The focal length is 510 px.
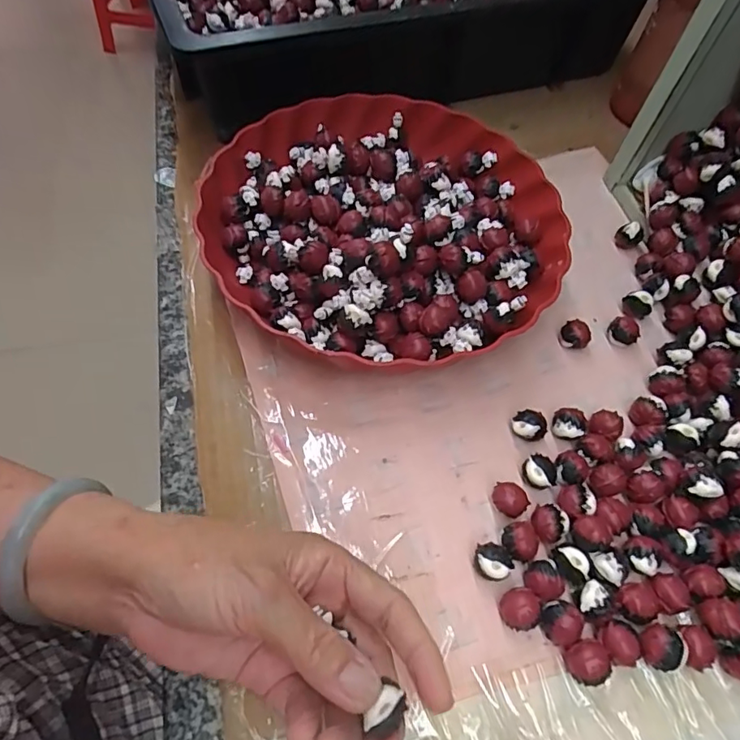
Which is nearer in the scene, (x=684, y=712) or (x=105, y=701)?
(x=684, y=712)

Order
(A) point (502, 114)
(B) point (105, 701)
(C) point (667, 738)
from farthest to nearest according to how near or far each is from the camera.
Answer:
(A) point (502, 114) → (B) point (105, 701) → (C) point (667, 738)

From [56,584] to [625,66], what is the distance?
2.014ft

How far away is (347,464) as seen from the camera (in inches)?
11.89

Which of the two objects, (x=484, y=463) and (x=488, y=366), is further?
(x=488, y=366)

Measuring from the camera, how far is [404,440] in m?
0.31

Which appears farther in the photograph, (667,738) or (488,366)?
(488,366)

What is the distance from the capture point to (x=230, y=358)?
1.106 ft

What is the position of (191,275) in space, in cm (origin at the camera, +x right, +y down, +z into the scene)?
(-12.9, -6.8, 37.1)

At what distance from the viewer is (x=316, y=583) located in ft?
0.74

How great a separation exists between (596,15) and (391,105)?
0.778ft

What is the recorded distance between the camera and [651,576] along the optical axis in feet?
0.90

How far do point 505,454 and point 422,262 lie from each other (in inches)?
5.13

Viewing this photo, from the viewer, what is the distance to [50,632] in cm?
31.4

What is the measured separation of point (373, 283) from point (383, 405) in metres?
0.08

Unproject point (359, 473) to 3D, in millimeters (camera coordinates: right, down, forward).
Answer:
(-6, 60, 300)

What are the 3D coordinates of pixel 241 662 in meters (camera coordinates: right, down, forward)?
(-0.057, 0.129, 0.227)

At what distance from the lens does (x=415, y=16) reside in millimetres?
398

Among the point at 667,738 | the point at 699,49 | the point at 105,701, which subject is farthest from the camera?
the point at 699,49

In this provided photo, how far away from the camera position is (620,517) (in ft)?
0.92

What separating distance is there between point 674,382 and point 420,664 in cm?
24.2

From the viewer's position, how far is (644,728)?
0.806 feet

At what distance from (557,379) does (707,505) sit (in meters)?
0.11
